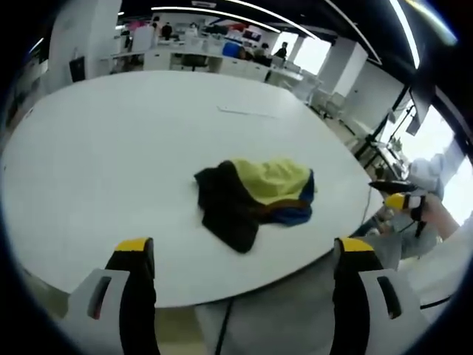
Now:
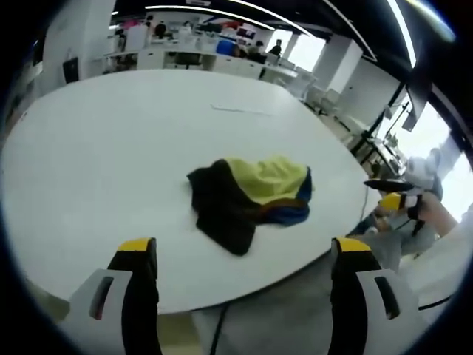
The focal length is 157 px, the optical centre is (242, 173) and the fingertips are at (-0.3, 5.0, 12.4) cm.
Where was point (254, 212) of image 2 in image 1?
[257, 211]
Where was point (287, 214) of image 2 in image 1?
[290, 214]
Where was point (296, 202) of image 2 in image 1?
[299, 203]
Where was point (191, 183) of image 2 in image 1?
[198, 182]
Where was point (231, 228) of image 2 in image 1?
[236, 227]
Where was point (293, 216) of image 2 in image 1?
[295, 216]
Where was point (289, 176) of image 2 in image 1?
[292, 177]
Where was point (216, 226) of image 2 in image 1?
[221, 224]
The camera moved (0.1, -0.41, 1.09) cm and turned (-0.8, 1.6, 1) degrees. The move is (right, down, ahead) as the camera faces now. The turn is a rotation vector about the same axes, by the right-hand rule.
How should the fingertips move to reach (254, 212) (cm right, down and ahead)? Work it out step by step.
Match in image 1: (257, 211)
Lens distortion: small
Corrected for the turn = (257, 211) rotated by (0.8, -1.6, -1) degrees = (253, 208)
Disparity in y = 208 - 212 = -4 px, too small to triangulate
Estimated depth ~ 29.6 cm
Right of the camera = (x - centre x) * depth / focal length = (254 - 242) * 29.6 / 157 = 2.3 cm
Down from the camera = (y - centre y) * depth / focal length = (212 - 173) * 29.6 / 157 = 7.4 cm
From the fingertips = (right, down, depth) - fingertips = (2.3, 7.4, 29.6) - (-0.3, 5.0, 12.4) = (2.6, 2.4, 17.2) cm
Between the fingers? no
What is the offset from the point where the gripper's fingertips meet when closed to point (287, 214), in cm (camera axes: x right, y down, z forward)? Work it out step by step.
Match in image 1: (290, 214)
Lens distortion: small
Corrected for the turn = (290, 214) rotated by (0.8, -1.6, -1) degrees = (286, 211)
Disparity in y = 211 - 214 = -3 px, too small to triangulate
Estimated depth ~ 31.8 cm
Right of the camera ~ 9.5 cm
Down from the camera ~ 8.7 cm
From the fingertips = (right, down, depth) - fingertips = (9.5, 8.7, 31.8) - (-0.3, 5.0, 12.4) = (9.8, 3.7, 19.4) cm
Between the fingers? no
